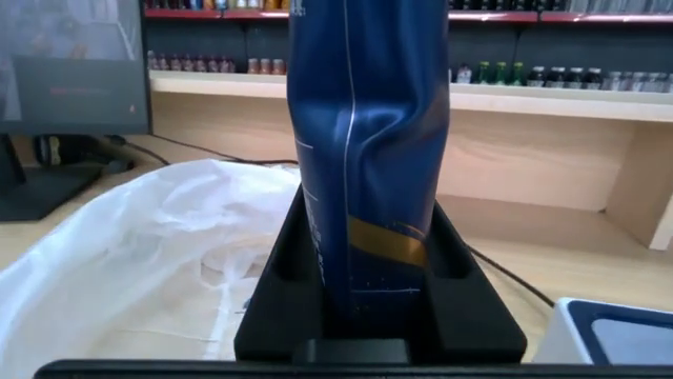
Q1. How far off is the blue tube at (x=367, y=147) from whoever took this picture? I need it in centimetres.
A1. About 5.8 centimetres

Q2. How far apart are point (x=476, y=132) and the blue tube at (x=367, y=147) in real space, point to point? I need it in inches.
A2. About 20.4 inches

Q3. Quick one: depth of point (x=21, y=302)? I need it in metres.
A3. About 0.151 metres

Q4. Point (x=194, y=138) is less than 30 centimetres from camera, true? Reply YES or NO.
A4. NO

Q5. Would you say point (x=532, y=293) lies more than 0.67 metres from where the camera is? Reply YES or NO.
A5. NO

